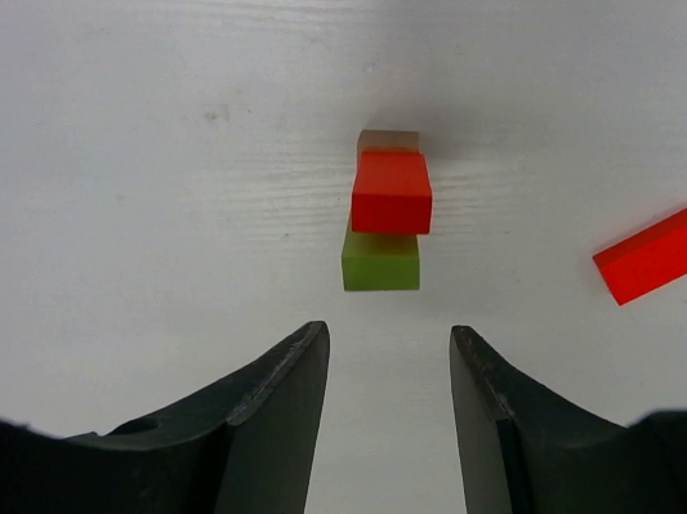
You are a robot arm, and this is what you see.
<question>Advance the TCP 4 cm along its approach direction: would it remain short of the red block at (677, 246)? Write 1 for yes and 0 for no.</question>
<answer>1</answer>
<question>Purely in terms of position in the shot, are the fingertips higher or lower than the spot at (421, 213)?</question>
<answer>In the shot, the fingertips appear lower than the spot at (421, 213).</answer>
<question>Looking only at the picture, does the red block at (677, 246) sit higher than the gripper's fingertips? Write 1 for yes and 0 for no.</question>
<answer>1.</answer>
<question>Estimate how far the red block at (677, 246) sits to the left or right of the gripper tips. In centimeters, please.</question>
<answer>Roughly 12.7 cm to the right for the red block at (677, 246).</answer>
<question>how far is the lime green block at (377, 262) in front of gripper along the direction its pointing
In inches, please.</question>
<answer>The lime green block at (377, 262) is 0.9 in ahead.</answer>
